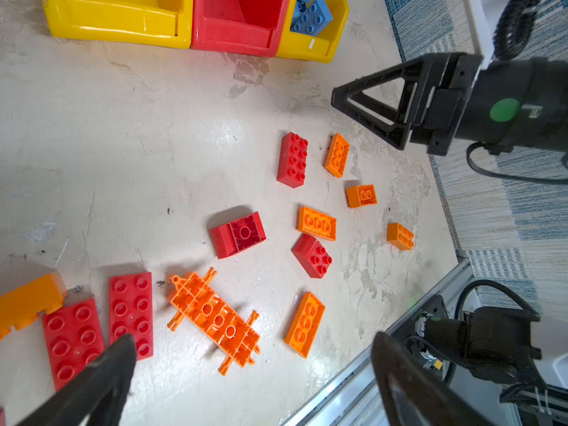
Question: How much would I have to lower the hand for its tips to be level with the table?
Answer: 0.157 meters.

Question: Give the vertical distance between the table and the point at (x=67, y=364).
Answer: 0.020 meters.

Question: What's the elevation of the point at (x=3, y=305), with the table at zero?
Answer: 0.031 meters.

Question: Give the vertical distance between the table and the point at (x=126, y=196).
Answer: 0.000 meters.

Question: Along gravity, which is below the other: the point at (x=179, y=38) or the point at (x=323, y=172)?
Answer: The point at (x=323, y=172).

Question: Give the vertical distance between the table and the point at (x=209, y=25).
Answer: 0.047 meters.

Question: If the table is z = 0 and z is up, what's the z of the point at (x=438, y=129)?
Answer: 0.168 meters.

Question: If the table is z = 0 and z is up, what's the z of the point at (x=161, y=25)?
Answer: 0.042 meters.

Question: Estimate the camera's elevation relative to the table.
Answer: 0.246 meters.

